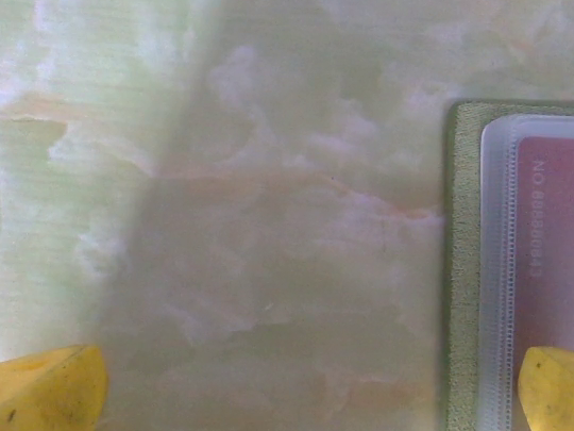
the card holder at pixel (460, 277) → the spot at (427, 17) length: 67 millimeters
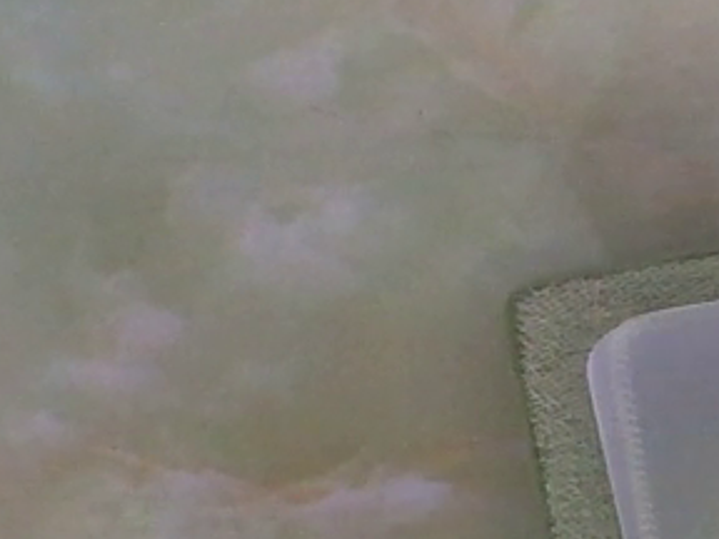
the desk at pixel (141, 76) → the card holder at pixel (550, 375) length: 57 millimeters
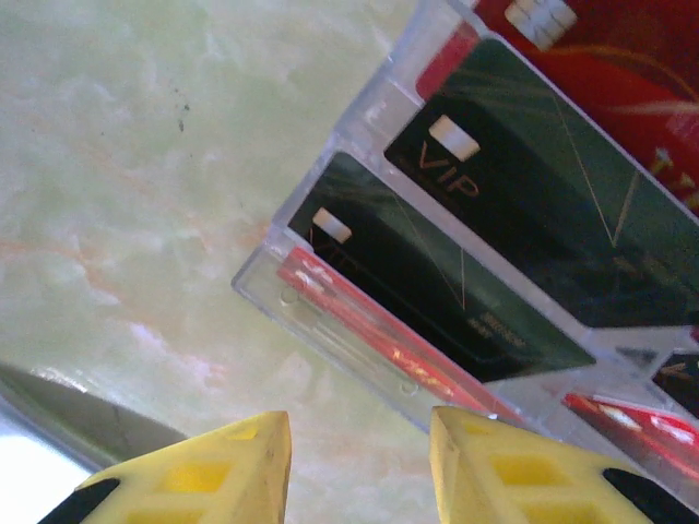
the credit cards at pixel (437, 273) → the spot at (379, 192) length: 28 millimeters
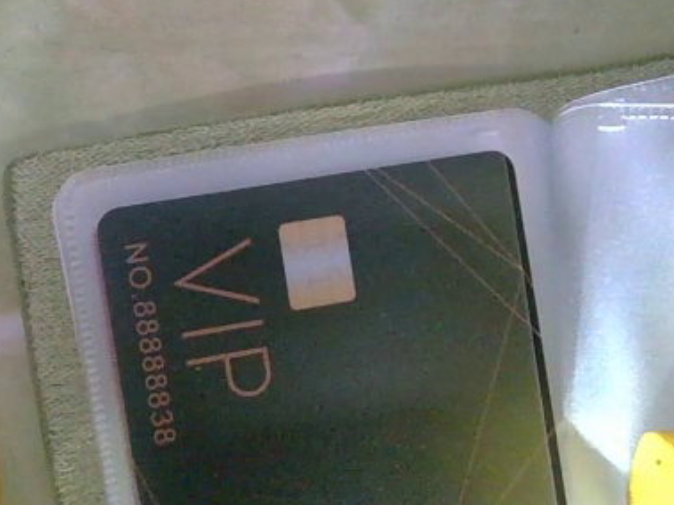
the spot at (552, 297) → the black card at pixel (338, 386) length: 33 millimeters
